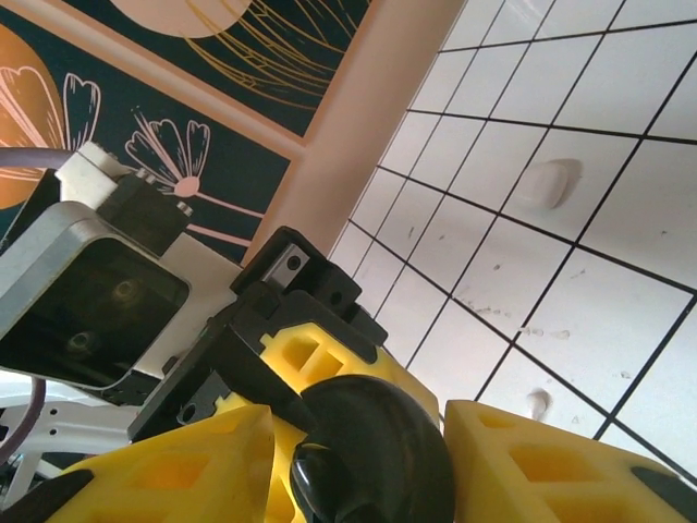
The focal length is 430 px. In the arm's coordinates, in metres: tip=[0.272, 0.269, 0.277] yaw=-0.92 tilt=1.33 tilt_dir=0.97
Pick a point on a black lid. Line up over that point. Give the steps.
Black lid: pixel (381, 436)
Going straight down, the gripper lands at: (357, 424)
Error right in the picture: about 0.013 m
Error up in the picture: about -0.006 m
Picture right, in the arm's axes = (cos(yaw), sin(yaw)) = (cos(-0.92), sin(-0.92)) = (0.606, -0.796)
Picture up, in the arm's axes = (-sin(yaw), cos(yaw)) = (0.796, 0.606)
Move = error right * picture right + error up * picture up = 0.013 * (0.606, -0.796) + (-0.006) * (0.796, 0.606) = (0.003, -0.014) m
New position = tip + move = (0.272, 0.269) + (0.003, -0.014) = (0.275, 0.255) m
Length of the move = sqrt(0.003^2 + (-0.014)^2) = 0.014 m
Lined up to begin with (within 0.02 m)? 0.014 < 0.02, so yes
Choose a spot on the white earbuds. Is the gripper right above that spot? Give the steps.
White earbuds: pixel (536, 402)
Going straight down, the gripper lands at: (357, 424)
Error right in the picture: about -0.100 m, ignoring height (the point only appears right of the landing spot because of the viewpoint)
Error up in the picture: about 0.104 m
Picture right, in the arm's axes = (cos(yaw), sin(yaw)) = (cos(-0.92), sin(-0.92)) = (0.606, -0.796)
Picture up, in the arm's axes = (-sin(yaw), cos(yaw)) = (0.796, 0.606)
Move = error right * picture right + error up * picture up = -0.100 * (0.606, -0.796) + 0.104 * (0.796, 0.606) = (0.022, 0.143) m
New position = tip + move = (0.272, 0.269) + (0.022, 0.143) = (0.294, 0.412) m
Length of the move = sqrt(0.022^2 + 0.143^2) = 0.145 m
Lined up (within 0.02 m)? 0.145 >= 0.02, so no
